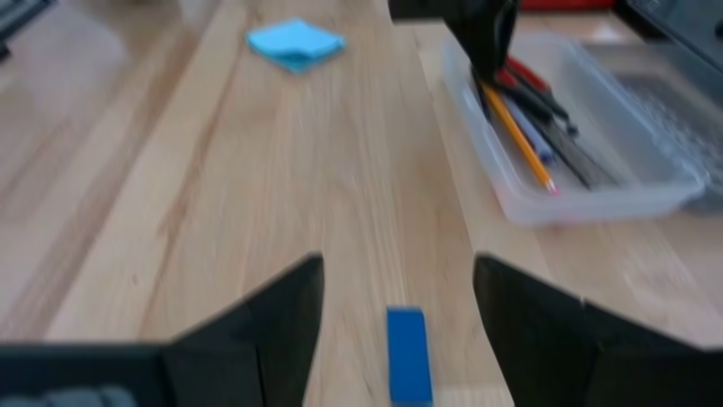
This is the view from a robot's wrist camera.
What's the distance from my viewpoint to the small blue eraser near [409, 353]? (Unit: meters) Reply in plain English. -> Looks like 0.186 meters.
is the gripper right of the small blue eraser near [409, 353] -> no
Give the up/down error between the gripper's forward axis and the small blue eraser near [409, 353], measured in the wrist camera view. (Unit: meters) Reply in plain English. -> Should be 0.080 meters down.
